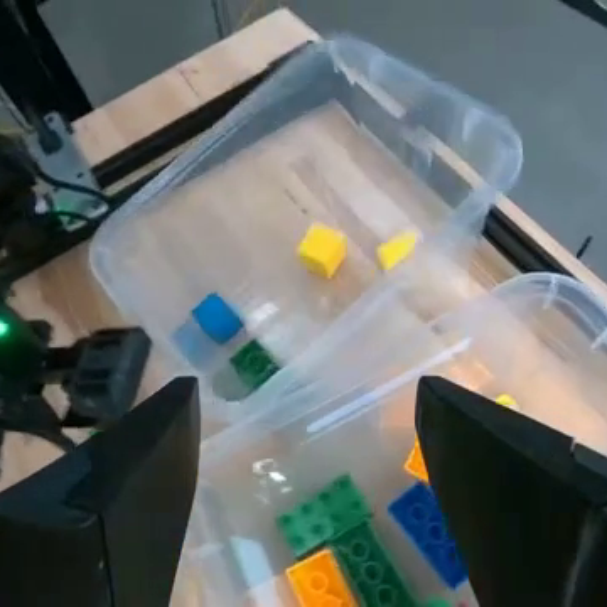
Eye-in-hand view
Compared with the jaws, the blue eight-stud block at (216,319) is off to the left.
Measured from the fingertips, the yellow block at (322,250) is 39.2 cm away.
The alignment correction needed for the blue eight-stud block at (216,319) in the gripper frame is 5.2 cm to the left and 12.1 cm down.
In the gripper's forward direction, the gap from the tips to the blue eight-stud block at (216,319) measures 33.8 cm.
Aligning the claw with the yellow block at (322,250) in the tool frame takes 4.2 cm to the right and 7.2 cm down.
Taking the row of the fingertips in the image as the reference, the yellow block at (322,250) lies above it.
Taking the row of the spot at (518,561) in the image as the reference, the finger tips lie above it.
